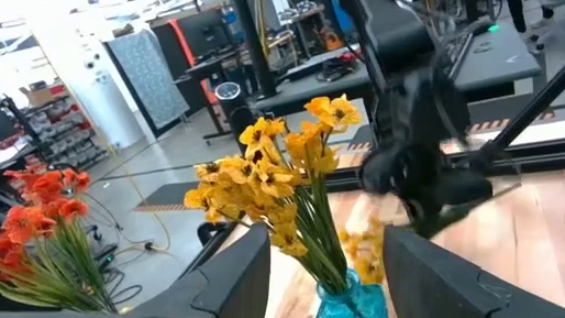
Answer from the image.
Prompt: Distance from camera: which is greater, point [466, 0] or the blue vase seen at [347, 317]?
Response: Point [466, 0] is more distant.

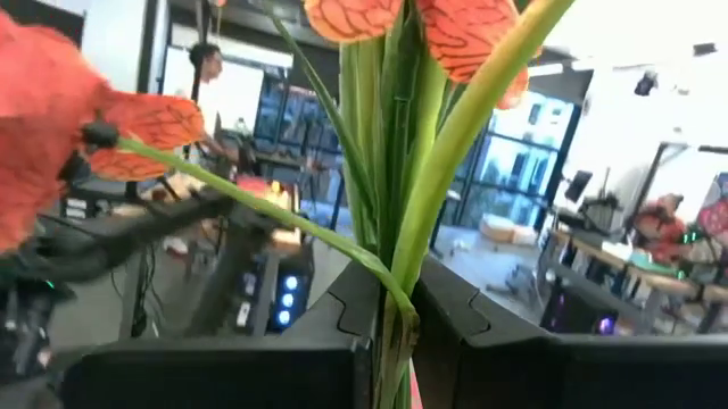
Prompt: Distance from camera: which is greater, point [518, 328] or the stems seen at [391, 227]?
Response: The stems seen at [391, 227] is more distant.

